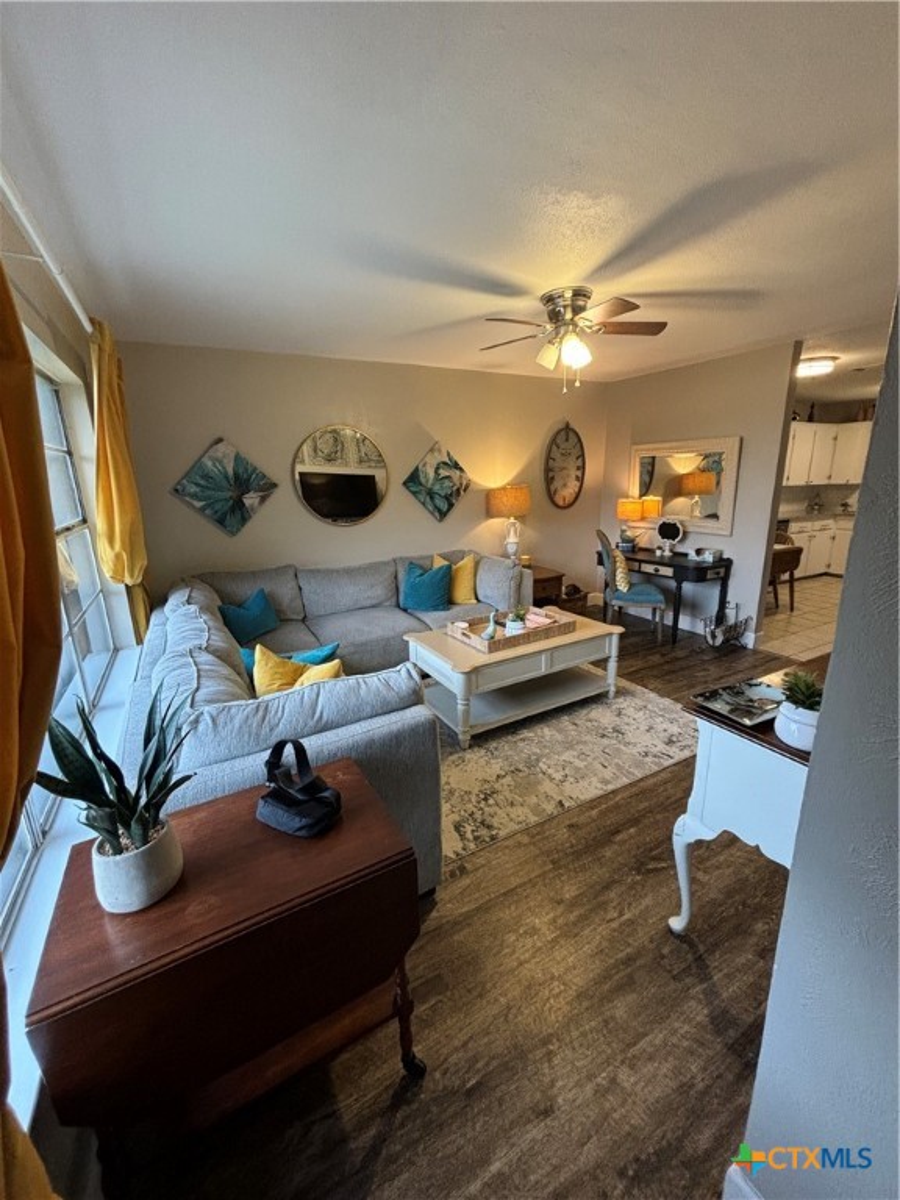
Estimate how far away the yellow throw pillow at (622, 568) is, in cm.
420.3
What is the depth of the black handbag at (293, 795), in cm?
117.6
